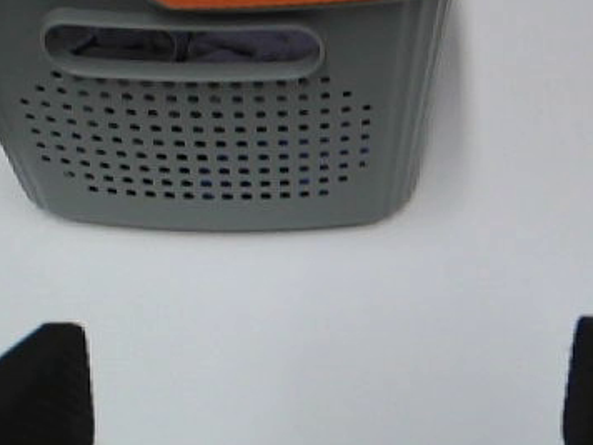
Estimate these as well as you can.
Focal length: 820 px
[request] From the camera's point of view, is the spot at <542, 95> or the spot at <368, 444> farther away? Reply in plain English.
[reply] Measured from the camera, the farther of the spot at <368, 444> and the spot at <542, 95> is the spot at <542, 95>.
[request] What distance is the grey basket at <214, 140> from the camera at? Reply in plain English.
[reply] The distance between the lens and the grey basket at <214, 140> is 0.401 m.
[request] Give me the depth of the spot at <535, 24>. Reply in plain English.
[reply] From the lens, the spot at <535, 24> is about 0.588 m away.
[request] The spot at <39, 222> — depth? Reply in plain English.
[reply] Looking through the camera, the spot at <39, 222> is about 0.481 m away.
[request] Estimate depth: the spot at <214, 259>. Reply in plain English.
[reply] The camera depth at the spot at <214, 259> is 0.463 m.
